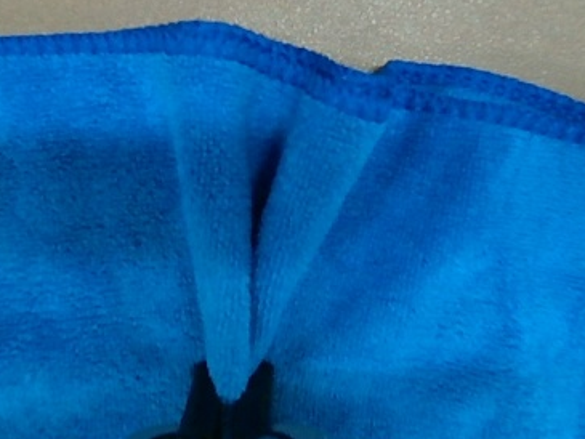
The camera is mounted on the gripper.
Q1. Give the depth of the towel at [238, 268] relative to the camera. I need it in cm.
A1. 14.1 cm.

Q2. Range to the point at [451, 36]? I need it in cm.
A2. 14.8 cm.

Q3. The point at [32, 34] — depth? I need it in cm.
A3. 14.2 cm.

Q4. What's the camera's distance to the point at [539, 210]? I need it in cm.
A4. 15.0 cm.

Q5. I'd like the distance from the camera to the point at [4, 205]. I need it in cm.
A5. 13.9 cm.

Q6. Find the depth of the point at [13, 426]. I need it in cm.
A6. 14.7 cm.

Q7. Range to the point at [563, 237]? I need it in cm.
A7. 15.2 cm.

